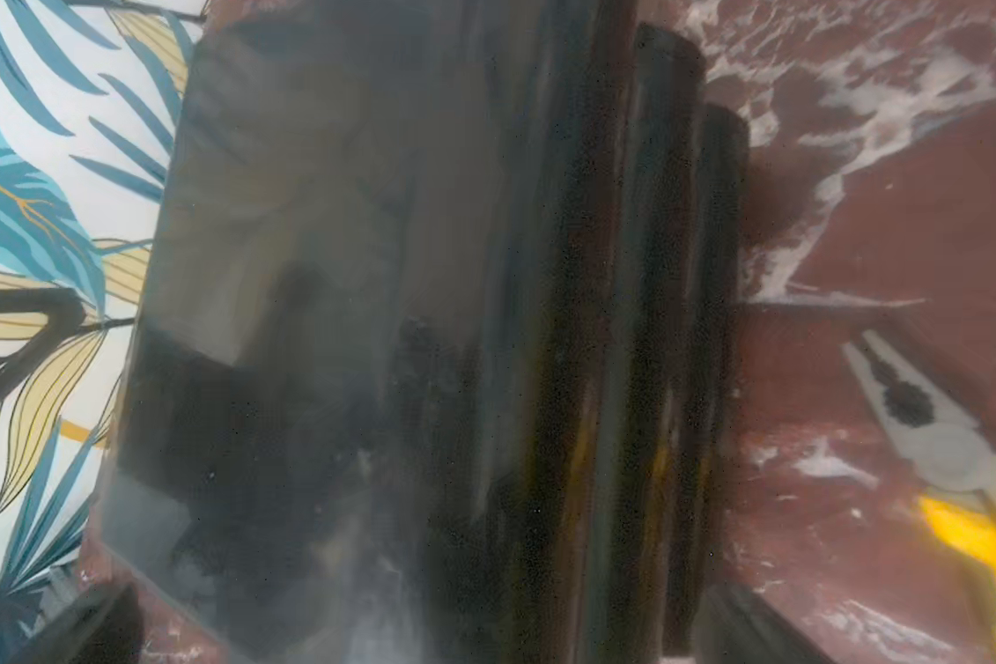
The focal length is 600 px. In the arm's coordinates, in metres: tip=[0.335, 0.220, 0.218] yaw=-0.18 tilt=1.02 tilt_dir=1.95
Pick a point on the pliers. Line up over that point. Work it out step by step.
Pliers: pixel (993, 495)
Where the gripper would land: (546, 586)
Offset right in the image ≈ 0.080 m
Offset up in the image ≈ 0.019 m
Image right, in the arm's axes = (cos(yaw), sin(yaw)) = (cos(-0.18), sin(-0.18)) = (0.984, -0.179)
Image up, in the arm's axes = (-sin(yaw), cos(yaw)) = (0.179, 0.984)
Move = offset right × image right + offset up × image up = 0.080 × (0.984, -0.179) + 0.019 × (0.179, 0.984) = (0.082, 0.004) m
Goal = tip + move = (0.335, 0.220) + (0.082, 0.004) = (0.417, 0.224) m
Distance to move = √(0.082² + 0.004²) = 0.082 m
Already lined up (within 0.02 m)? 0.082 ≥ 0.02, so no
